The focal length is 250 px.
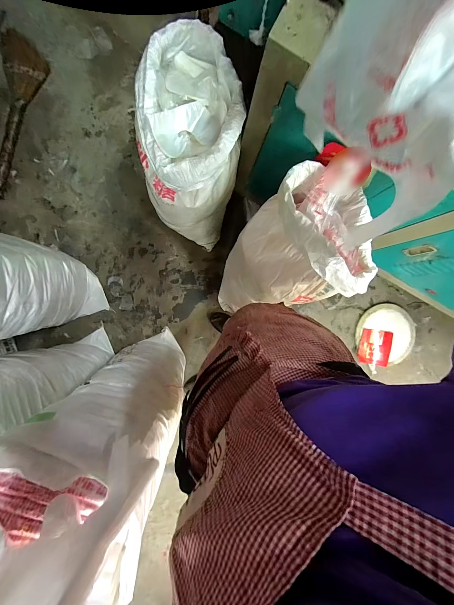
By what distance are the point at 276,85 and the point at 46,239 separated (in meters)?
1.073

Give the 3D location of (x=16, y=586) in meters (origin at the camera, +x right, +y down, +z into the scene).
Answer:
(-0.300, 0.404, 0.361)

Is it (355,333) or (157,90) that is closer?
(157,90)

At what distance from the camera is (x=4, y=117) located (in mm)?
1092

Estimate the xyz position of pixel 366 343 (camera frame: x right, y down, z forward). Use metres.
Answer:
(0.667, 0.196, 1.211)

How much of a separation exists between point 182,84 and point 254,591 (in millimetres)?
900

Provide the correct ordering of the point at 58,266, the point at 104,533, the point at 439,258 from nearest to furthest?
the point at 104,533
the point at 439,258
the point at 58,266

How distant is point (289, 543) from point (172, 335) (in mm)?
1045

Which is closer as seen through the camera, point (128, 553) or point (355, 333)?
point (128, 553)

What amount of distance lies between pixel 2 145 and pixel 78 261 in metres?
0.565

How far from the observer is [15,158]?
1060 millimetres

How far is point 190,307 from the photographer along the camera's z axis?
1.178 m

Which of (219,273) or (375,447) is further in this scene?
(219,273)

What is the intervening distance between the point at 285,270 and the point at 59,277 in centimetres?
80.3

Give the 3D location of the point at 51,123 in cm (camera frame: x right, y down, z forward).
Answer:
(-74.0, -75.5, 107.1)

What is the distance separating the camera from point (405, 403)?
19.5 cm

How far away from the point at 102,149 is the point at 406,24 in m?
1.168

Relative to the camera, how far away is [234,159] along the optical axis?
730 mm

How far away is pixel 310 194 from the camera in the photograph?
61.6 cm

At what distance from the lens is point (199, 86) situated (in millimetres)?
666

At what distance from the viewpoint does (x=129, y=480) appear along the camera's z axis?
1.401 ft

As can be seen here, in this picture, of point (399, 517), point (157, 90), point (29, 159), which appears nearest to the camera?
point (399, 517)

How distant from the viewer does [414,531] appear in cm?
12.9
